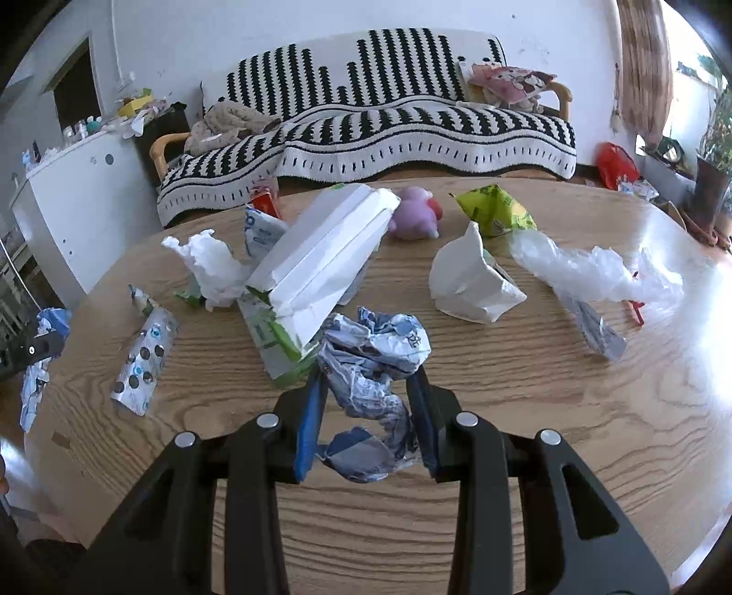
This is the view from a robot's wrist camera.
the green snack bag seen at (x=494, y=206) depth (inches) = 9
the flattened green carton seen at (x=279, y=339)-the black-and-white striped throw seen at (x=389, y=133) closer to camera = flattened green carton
point (x=239, y=416) → the white crumpled tissue seen at (x=211, y=266) length (inches) = 5
Euclidean distance the green snack bag seen at (x=494, y=206) to the purple plush toy seen at (x=414, y=215) (inches) = 3
